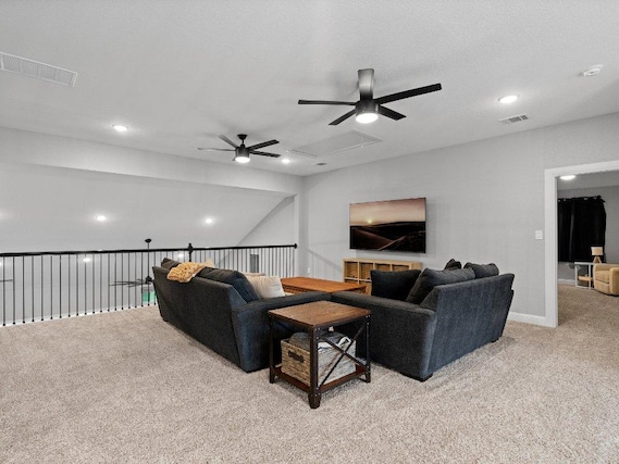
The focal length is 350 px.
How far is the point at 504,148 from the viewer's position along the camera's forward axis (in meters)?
4.96

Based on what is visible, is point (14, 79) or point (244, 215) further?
point (244, 215)

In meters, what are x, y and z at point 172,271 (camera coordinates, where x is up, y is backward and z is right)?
(-0.42, -3.71, -1.48)

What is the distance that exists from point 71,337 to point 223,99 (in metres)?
3.12

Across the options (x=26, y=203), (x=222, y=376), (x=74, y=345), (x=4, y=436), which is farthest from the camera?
(x=26, y=203)

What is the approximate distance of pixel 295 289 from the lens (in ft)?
15.1

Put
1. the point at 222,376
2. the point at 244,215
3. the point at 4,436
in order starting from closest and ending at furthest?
the point at 4,436
the point at 222,376
the point at 244,215

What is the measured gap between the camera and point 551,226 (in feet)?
15.0

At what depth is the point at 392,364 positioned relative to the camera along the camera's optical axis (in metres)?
2.90

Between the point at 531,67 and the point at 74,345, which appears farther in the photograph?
the point at 74,345

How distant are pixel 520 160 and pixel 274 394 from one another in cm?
440

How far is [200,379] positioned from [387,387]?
145cm

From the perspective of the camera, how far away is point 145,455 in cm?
181

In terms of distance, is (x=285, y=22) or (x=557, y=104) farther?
(x=557, y=104)

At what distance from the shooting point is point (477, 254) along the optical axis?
206 inches

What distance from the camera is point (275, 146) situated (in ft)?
17.6

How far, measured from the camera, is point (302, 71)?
294cm

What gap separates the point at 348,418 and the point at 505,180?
4.15 m

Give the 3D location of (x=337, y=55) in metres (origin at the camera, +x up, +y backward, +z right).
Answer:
(1.35, -2.70, 0.21)

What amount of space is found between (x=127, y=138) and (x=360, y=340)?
412 centimetres

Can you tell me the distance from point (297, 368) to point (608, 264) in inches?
311

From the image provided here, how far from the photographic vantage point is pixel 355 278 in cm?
667

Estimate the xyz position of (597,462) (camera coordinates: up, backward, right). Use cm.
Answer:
(-117, -185, 146)
